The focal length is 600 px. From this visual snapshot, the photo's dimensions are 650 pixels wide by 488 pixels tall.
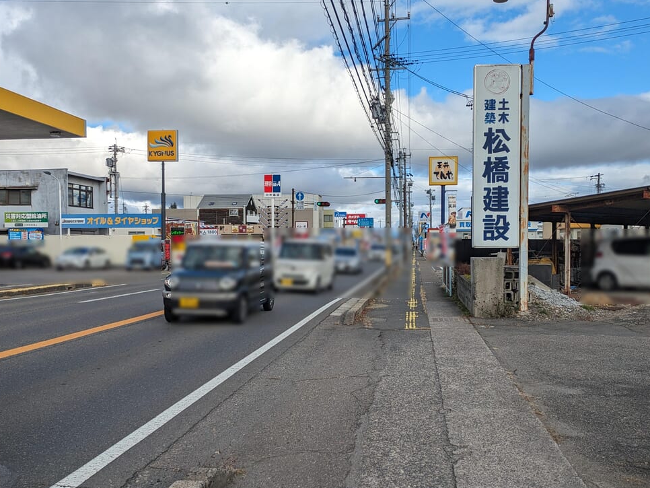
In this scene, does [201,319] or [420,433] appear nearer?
[201,319]

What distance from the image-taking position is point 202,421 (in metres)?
6.08

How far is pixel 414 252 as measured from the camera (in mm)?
5486

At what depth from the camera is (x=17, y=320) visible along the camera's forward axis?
13.9 m

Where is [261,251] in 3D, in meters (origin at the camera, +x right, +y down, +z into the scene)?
(-0.39, 0.05, 3.65)

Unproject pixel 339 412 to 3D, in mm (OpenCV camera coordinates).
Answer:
(158, 1812, 6410)

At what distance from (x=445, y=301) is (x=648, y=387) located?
11091 millimetres

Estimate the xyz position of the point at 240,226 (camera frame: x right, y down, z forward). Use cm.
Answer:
(-56, -12, 399)

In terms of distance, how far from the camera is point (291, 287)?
3864mm

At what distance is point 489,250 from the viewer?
15114 millimetres

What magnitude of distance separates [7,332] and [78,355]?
3.42m

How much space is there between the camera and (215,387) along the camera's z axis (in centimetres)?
747

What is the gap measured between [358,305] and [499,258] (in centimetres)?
761

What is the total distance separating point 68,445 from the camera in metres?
5.45

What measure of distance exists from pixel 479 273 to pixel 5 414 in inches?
422

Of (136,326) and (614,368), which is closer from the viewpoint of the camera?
(614,368)

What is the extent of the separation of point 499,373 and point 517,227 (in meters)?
5.87

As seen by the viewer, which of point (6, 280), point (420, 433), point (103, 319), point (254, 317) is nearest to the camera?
point (6, 280)

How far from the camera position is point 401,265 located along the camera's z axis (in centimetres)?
445

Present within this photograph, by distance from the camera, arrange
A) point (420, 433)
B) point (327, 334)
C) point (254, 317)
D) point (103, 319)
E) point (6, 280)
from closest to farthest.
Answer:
point (6, 280) → point (254, 317) → point (420, 433) → point (327, 334) → point (103, 319)

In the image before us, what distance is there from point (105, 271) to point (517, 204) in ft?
37.0

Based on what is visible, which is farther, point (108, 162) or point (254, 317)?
point (108, 162)

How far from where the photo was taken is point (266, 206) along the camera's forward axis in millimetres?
3842
